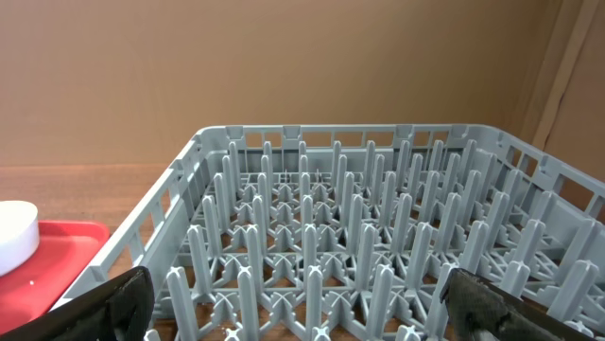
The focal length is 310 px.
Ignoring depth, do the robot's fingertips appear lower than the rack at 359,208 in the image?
Yes.
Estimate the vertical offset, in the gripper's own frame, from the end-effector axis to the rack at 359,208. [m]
You'd move 0.121 metres down.
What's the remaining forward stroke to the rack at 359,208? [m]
That'd be 0.239 metres.
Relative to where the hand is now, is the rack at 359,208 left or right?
Right, I think.
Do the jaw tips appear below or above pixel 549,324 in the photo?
The jaw tips appear above pixel 549,324 in the photo.
